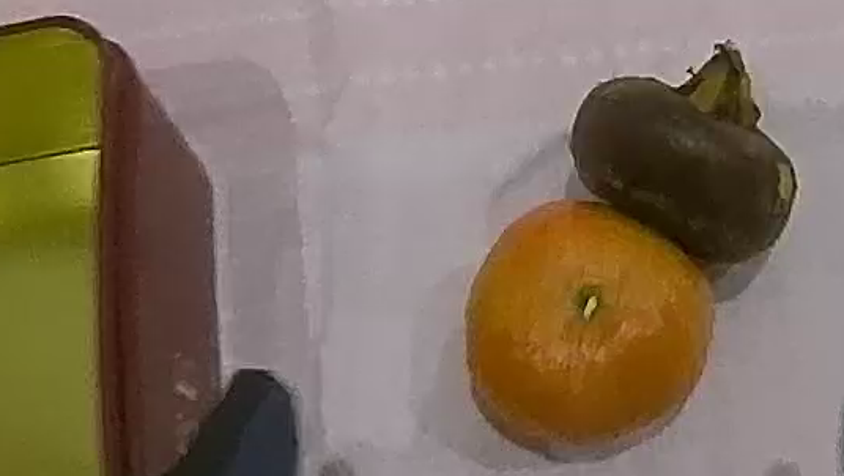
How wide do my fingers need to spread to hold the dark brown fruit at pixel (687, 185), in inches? That'd be about 1.1 in.
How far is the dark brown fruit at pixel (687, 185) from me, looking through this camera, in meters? I'd say 0.154 m.
